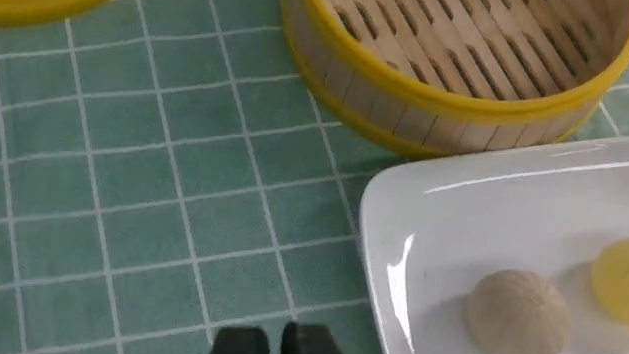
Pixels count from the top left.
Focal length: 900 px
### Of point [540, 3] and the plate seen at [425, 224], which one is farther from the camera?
Point [540, 3] is further.

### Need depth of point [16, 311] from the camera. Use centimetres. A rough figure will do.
46 cm from the camera.

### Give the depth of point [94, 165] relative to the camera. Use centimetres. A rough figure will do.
That's 52 cm.

